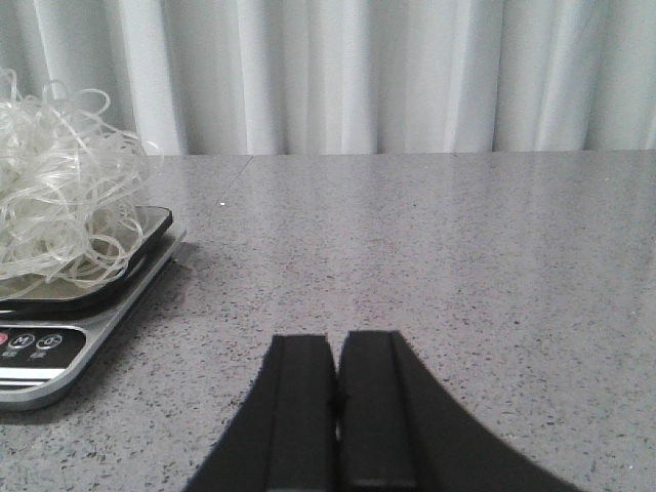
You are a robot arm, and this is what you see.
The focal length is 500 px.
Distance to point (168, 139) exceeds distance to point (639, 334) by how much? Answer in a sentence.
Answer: Point (168, 139) is more remote from the camera than point (639, 334) by 412mm.
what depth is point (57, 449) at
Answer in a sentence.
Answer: The scene depth at point (57, 449) is 225mm.
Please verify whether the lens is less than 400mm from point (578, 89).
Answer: no
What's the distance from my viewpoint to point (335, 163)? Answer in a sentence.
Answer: The distance between the camera and point (335, 163) comes out to 658mm.
